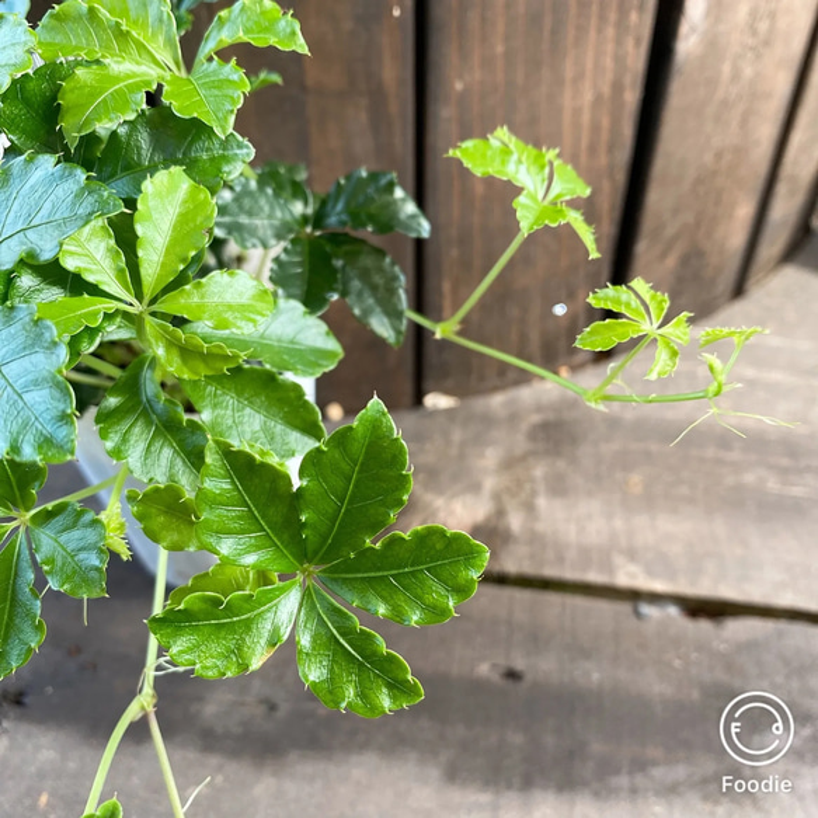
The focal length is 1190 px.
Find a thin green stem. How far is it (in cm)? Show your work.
Location: (111, 751)
Edge pixels: (84, 813), (138, 696)
Span in pixels = √((138 - 84)² + (813 - 696)²) = 129 px
Real span ≈ 3.5 cm
Distance from the camera = focal length × real span / span in pixels = 1190 × 3.5 / 129 = 32.3 cm
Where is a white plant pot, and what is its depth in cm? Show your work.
Location: (136, 539)
Edge pixels: (86, 480), (296, 480)
Span in pixels = 296 - 86 = 210 px
Real span ≈ 7.5 cm
Distance from the camera = focal length × real span / span in pixels = 1190 × 7.5 / 210 = 42.5 cm
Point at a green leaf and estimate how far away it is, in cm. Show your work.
Location: (352, 486)
Edge pixels: (316, 564), (385, 407)
Span in pixels = √((385 - 316)² + (564 - 407)²) = 171 px
Real span ≈ 4.3 cm
Distance from the camera = focal length × real span / span in pixels = 1190 × 4.3 / 171 = 29.9 cm
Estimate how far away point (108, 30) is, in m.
0.31
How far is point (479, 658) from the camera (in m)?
0.43
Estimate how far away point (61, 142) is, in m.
0.31
